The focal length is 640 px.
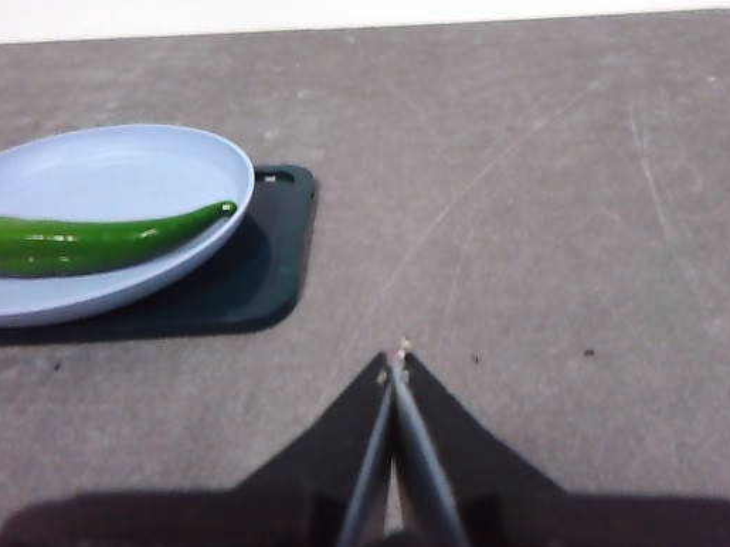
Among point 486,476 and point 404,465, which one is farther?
point 404,465

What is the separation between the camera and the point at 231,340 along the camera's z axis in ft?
1.042

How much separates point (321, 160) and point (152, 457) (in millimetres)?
254

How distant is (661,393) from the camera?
0.891ft

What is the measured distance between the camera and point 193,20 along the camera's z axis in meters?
0.698

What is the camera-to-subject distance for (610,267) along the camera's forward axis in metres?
0.341

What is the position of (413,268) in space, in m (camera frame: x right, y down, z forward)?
(0.027, -0.003, 0.353)

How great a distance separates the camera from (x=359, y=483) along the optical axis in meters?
0.087

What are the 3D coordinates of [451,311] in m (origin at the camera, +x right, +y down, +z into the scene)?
(0.044, 0.019, 0.323)

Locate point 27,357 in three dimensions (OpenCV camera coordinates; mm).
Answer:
(-162, 40, 318)

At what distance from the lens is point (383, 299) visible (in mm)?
334

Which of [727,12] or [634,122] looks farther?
[727,12]

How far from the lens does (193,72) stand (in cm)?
61.9

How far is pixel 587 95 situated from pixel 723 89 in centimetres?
11.1

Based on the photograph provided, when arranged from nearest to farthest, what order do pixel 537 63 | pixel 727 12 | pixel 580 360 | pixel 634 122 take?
pixel 580 360 → pixel 634 122 → pixel 537 63 → pixel 727 12

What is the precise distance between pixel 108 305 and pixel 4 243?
7.6 centimetres

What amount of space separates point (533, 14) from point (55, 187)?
519mm

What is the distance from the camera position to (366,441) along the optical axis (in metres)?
0.093

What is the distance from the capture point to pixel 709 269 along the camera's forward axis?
1.091 ft

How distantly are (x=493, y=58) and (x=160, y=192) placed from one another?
352 mm

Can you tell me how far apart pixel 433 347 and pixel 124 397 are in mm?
141

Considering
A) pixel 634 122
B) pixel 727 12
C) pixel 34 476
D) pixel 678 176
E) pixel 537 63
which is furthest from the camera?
pixel 727 12

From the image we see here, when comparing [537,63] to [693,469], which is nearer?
[693,469]
